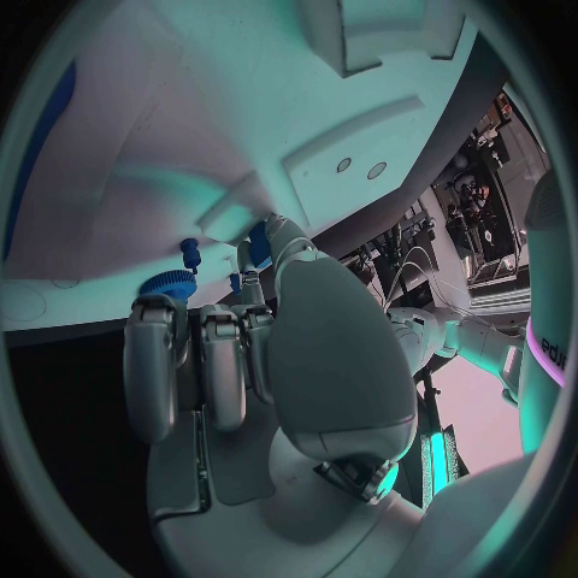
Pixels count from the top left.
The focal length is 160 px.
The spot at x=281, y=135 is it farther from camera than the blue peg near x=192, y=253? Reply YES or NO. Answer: NO
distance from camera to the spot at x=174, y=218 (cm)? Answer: 8.4 cm
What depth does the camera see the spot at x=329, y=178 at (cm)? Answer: 11.3 cm
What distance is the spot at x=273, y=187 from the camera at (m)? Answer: 0.107 m
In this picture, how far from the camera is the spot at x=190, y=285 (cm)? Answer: 15.2 cm
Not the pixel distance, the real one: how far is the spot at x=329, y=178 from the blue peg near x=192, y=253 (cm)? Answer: 11.5 cm
